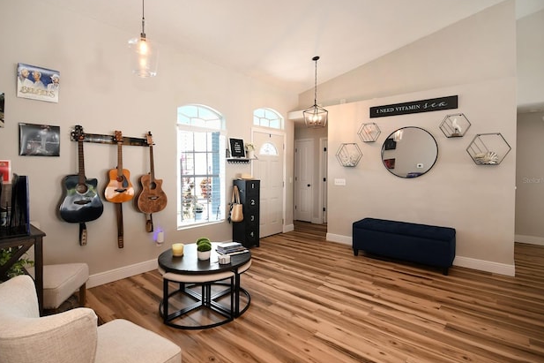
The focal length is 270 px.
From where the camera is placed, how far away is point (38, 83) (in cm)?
283

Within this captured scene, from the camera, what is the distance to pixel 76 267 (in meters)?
2.71

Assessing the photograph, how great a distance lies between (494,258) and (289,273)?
9.46ft

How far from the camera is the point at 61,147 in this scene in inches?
118

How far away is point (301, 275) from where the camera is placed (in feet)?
12.2

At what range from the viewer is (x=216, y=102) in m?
4.55

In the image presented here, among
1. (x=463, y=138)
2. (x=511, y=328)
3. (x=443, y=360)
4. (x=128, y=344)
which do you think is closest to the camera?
(x=128, y=344)

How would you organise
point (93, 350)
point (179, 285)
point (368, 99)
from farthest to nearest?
point (368, 99) → point (179, 285) → point (93, 350)

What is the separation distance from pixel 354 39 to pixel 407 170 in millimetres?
2270

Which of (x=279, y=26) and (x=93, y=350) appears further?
(x=279, y=26)

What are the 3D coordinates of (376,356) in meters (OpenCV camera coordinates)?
(0.81, 1.34, 2.11)

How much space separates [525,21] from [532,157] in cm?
244

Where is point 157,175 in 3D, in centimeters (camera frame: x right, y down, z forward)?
(-161, -9, 384)

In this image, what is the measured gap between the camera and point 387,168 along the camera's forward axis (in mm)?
4707

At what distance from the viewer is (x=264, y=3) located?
3286 mm

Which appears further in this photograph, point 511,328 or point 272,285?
point 272,285

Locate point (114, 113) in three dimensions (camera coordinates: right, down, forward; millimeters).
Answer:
(-1963, -845, 3393)

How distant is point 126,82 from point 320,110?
3.65 metres

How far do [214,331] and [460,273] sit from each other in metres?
3.43

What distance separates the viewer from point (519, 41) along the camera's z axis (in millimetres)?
4720

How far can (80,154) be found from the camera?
3076 mm

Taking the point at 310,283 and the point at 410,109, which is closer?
the point at 310,283

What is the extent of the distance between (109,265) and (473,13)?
6.18 metres
